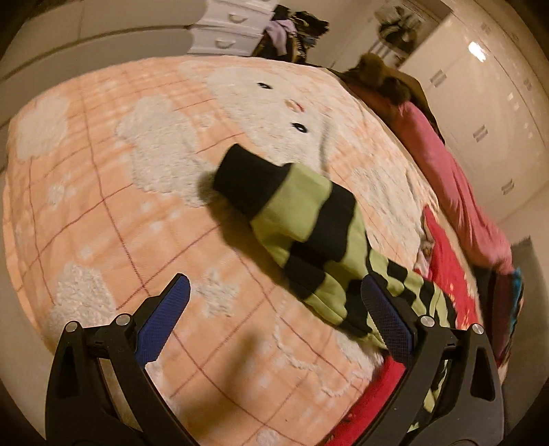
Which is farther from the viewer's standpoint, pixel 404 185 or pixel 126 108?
pixel 404 185

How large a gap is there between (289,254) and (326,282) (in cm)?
4.7

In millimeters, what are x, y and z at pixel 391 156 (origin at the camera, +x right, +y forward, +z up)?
(350, 543, 186)

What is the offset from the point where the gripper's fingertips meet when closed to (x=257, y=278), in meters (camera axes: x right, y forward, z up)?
(-0.014, 0.044, -0.016)

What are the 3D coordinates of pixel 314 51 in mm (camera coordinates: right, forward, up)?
(616, 2429, 2534)

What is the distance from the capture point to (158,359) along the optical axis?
104 mm

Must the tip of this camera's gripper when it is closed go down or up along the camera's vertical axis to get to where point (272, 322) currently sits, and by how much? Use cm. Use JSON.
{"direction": "down", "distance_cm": 5.1}

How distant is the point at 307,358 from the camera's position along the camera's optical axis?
0.507ft

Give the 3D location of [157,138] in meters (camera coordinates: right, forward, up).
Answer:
(-0.123, 0.186, 0.084)

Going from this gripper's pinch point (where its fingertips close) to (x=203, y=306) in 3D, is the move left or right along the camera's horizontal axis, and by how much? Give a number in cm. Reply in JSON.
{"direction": "left", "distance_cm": 5.2}

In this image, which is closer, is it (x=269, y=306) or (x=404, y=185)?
(x=269, y=306)

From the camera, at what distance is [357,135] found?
18.14 inches

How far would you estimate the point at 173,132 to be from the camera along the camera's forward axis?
0.200 meters

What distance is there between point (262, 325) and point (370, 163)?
395mm

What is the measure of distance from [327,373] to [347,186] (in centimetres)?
26.6

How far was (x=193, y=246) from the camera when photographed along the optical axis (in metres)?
0.158

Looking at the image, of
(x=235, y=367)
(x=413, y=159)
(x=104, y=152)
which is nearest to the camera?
(x=235, y=367)

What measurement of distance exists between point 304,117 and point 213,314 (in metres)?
0.359

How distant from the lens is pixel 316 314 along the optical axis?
182 millimetres

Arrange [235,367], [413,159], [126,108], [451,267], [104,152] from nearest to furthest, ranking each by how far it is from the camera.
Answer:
1. [235,367]
2. [104,152]
3. [126,108]
4. [451,267]
5. [413,159]

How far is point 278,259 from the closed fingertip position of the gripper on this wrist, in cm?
4.5

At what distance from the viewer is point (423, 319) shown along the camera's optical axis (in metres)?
0.061

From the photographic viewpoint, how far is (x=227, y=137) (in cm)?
23.6

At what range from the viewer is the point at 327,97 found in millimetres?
511

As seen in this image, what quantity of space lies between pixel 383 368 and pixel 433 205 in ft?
2.049

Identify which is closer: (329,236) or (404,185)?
(329,236)

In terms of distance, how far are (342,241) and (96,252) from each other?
206mm
